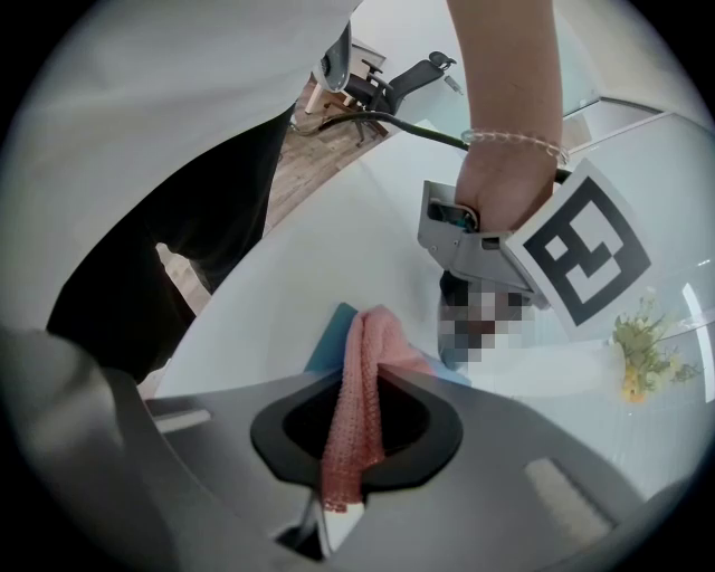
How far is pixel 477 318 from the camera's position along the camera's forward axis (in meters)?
0.122

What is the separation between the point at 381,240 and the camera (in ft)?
0.529

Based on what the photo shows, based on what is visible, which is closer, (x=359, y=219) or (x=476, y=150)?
(x=476, y=150)

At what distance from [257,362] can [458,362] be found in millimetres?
180

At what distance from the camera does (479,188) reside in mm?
94

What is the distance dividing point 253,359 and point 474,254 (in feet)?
0.490

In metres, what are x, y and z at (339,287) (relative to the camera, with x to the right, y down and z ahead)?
(-0.015, 0.006, 0.126)

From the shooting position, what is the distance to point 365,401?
0.257 feet

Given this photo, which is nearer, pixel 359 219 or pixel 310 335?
pixel 310 335

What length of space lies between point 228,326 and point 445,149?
0.603 m

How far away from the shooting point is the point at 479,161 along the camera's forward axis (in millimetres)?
87

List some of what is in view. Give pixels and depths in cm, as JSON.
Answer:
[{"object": "notebook", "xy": [329, 340], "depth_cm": 10.5}, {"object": "pink cloth", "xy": [355, 406], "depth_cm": 7.1}]

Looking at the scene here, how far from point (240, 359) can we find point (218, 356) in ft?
0.043

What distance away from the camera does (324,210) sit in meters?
0.135

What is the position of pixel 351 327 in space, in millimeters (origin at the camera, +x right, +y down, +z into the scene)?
(-6, 35, 117)

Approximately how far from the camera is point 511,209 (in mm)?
76

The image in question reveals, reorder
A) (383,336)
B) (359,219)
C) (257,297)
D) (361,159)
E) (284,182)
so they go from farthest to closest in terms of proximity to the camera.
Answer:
(284,182)
(361,159)
(359,219)
(383,336)
(257,297)

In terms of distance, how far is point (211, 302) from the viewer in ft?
0.263
